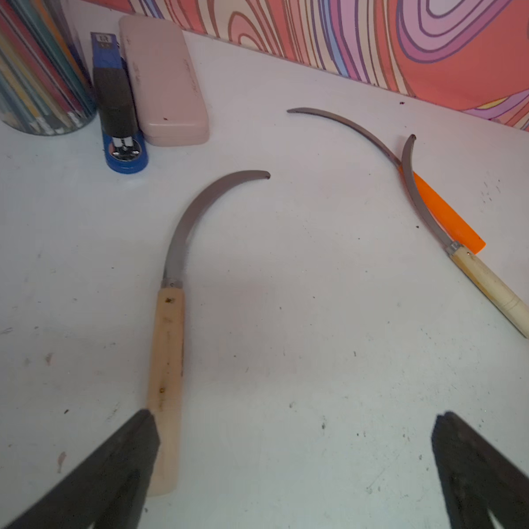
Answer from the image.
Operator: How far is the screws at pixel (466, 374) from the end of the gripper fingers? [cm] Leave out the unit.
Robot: Can't see any screws.
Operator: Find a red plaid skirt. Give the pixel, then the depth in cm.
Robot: Red plaid skirt not found.
